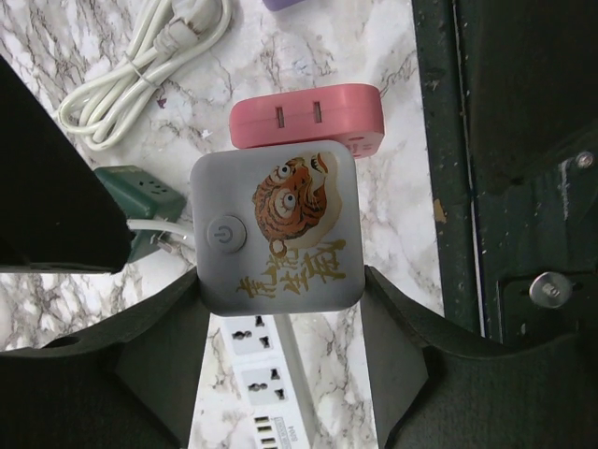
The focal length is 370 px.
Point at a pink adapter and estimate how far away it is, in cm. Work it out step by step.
Location: (343, 112)
Endpoints: (232, 110), (383, 122)
Span in pixels = √((383 - 232)² + (122 - 110)²) = 151 px
Real span ≈ 5.3 cm
Depth = focal length × real span / span in pixels = 370 × 5.3 / 151 = 13.0 cm
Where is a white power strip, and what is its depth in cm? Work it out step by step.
Location: (260, 341)
Endpoints: (240, 390), (304, 372)
Span in pixels = √((304 - 240)² + (390 - 372)²) = 66 px
Real span ≈ 5.8 cm
Depth = focal length × real span / span in pixels = 370 × 5.8 / 66 = 32.5 cm
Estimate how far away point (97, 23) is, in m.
0.302
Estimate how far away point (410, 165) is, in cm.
28.9
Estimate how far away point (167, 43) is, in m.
0.265
